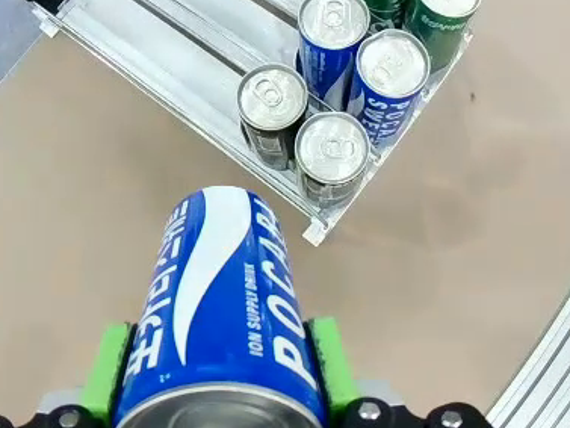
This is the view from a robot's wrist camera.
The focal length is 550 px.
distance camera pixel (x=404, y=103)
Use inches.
14.7 in

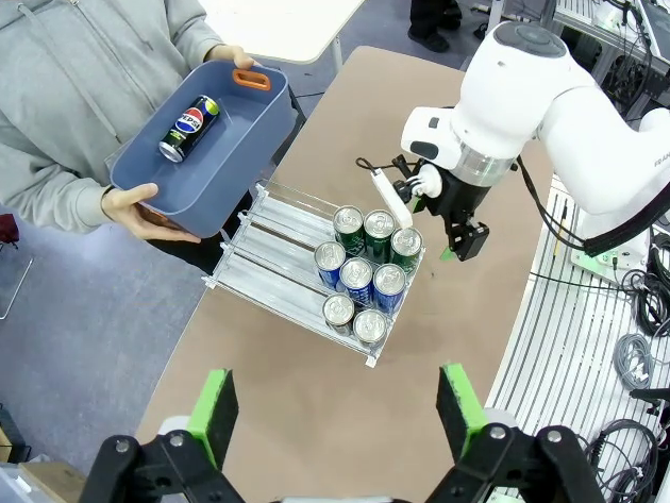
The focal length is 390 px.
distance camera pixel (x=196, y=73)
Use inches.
23.4 in

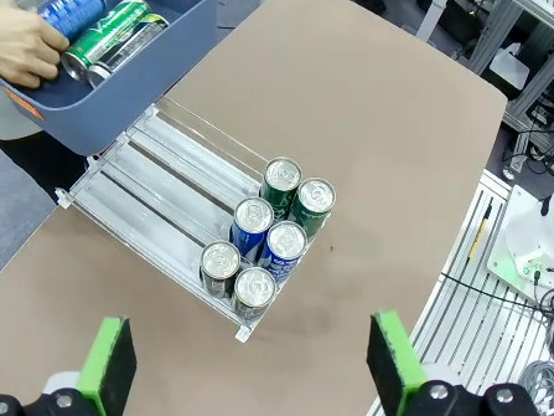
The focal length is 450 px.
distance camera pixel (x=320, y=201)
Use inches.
23.6 in

